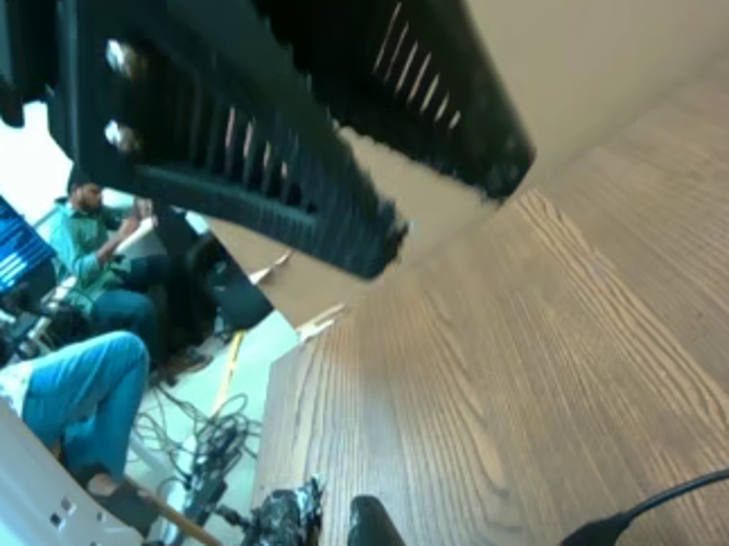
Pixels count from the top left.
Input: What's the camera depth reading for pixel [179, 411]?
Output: About 2935 millimeters
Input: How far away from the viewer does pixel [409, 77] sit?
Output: About 167 millimeters
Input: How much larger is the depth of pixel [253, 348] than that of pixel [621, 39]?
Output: About 2137 millimeters
